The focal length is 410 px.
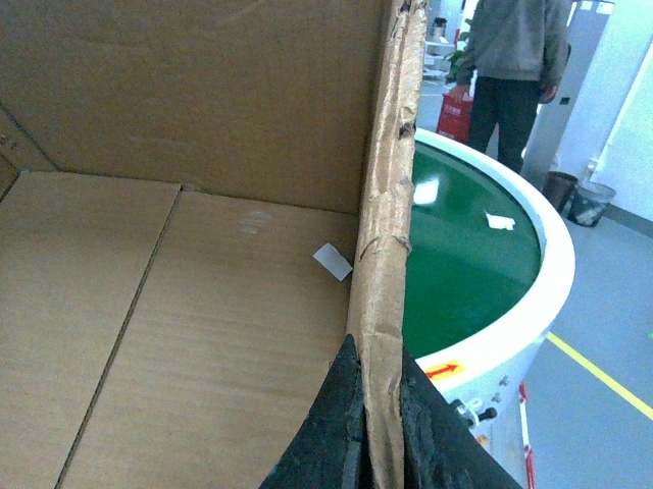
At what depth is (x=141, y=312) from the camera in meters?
0.282

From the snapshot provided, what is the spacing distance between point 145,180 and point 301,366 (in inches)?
8.13

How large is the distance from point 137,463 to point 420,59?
0.250 m

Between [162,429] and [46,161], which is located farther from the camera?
[46,161]

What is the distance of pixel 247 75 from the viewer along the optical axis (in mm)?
232

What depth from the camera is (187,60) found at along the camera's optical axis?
0.229 meters

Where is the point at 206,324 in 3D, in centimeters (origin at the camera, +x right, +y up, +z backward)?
(-8.6, -4.9, -27.8)

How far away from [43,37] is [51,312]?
0.567 ft

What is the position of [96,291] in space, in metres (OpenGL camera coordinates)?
(-0.167, -0.028, -0.289)

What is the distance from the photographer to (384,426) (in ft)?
0.243

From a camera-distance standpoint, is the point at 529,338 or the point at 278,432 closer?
the point at 278,432

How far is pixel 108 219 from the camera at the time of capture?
1.058 ft

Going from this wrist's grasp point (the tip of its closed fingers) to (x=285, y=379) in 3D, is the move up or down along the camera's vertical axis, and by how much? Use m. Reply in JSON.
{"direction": "down", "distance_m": 0.057}

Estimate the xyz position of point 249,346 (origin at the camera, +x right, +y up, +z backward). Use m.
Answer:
(-0.055, -0.062, -0.270)

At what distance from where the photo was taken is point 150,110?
26.7 centimetres

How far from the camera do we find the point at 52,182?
13.51 inches

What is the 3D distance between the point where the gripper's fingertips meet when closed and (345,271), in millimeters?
199

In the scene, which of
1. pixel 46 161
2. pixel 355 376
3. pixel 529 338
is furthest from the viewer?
pixel 529 338

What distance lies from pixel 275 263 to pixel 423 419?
0.244 m

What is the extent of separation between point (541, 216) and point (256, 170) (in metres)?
0.809

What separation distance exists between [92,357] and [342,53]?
24.0cm

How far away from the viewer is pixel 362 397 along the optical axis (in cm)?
7.4

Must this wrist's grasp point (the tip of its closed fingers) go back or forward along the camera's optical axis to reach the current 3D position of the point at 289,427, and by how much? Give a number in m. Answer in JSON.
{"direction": "forward", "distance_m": 0.141}

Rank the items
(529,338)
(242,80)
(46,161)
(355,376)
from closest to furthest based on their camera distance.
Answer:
1. (355,376)
2. (242,80)
3. (46,161)
4. (529,338)

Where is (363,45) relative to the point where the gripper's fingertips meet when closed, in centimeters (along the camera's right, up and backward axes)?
(0.7, 12.9, -10.5)

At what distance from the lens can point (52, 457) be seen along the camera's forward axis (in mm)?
231
